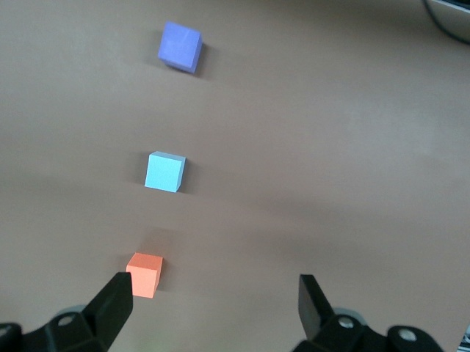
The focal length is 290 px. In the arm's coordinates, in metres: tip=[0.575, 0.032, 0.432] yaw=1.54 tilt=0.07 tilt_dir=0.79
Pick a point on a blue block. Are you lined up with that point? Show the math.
Blue block: pixel (165, 168)
Going straight down, the gripper lands at: (218, 171)
Offset right in the picture: about -0.096 m
Offset up in the picture: about 0.018 m
Picture right, in the arm's axes = (cos(yaw), sin(yaw)) = (cos(1.54), sin(1.54)) = (0.031, 1.000)
Picture up, in the arm's axes = (-sin(yaw), cos(yaw)) = (-1.000, 0.031)
Move = offset right * picture right + offset up * picture up = -0.096 * (0.031, 1.000) + 0.018 * (-1.000, 0.031) = (-0.021, -0.095) m
Target = tip + move = (0.575, 0.032) + (-0.021, -0.095) = (0.554, -0.063) m
Distance to move = sqrt((-0.021)^2 + (-0.095)^2) = 0.097 m
Lined up (within 0.02 m)? 0.097 >= 0.02, so no
